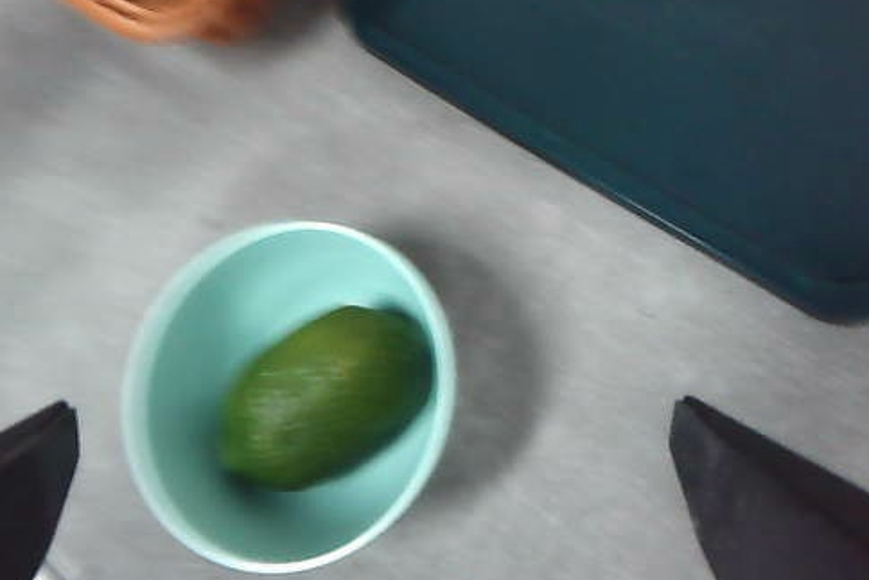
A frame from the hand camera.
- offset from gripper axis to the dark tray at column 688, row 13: Right: 130 millimetres, up: 34 millimetres.
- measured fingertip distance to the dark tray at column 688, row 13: 276 millimetres.
